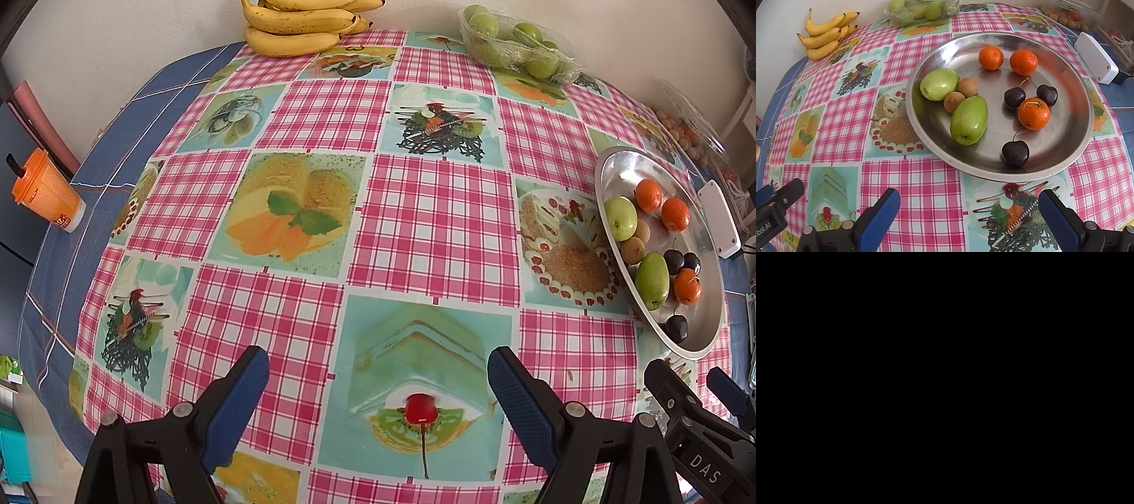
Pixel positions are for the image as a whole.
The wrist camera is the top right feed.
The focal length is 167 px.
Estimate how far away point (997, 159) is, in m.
0.173
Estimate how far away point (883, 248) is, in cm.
13.6
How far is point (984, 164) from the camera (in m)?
0.163
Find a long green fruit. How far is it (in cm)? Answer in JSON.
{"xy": [969, 120], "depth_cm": 16.0}
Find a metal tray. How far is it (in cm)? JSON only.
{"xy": [1067, 145], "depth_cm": 16.1}
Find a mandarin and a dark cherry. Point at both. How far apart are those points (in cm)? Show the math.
Mandarin: at (1033, 114), depth ≈ 16.4 cm
Dark cherry: at (1015, 153), depth ≈ 15.7 cm
Gap across the image ≈ 4.6 cm
Depth gap = 16.4 − 15.7 = 0.7 cm
Straight-line distance = √(gap across the image² + depth gap²) = √(4.6² + 0.7²) = 4.7 cm
